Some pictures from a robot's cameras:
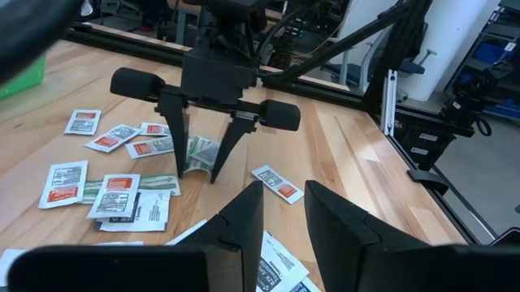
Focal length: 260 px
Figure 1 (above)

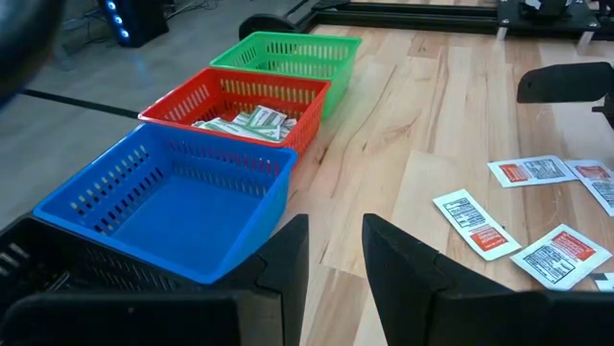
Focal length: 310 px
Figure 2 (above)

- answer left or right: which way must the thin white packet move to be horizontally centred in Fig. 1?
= right
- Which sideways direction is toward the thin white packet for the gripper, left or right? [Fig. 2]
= right
